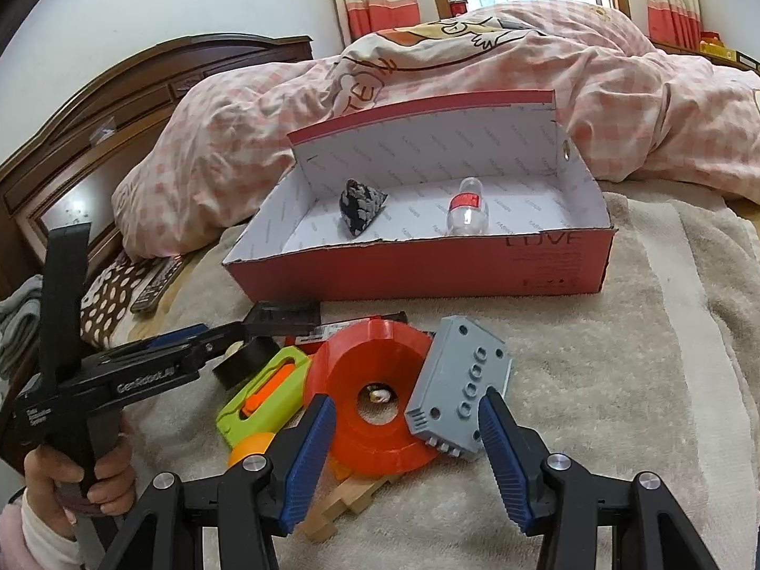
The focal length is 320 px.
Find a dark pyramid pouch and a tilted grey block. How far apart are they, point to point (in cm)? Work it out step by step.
Dark pyramid pouch: pixel (362, 205), depth ≈ 26.9 cm
Tilted grey block: pixel (459, 389), depth ≈ 13.9 cm
Difference across the image ≈ 14.3 cm
Depth difference = 26.9 - 13.9 = 13.0 cm
Straight-line distance = sqrt(difference across the image^2 + depth difference^2) = sqrt(14.3^2 + 13.0^2) = 19.3 cm
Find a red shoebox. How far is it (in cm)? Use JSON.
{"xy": [424, 272], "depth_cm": 19.7}
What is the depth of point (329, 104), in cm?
32.8
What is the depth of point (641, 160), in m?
0.24
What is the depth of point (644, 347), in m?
0.15
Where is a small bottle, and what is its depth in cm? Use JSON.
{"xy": [466, 213], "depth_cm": 21.8}
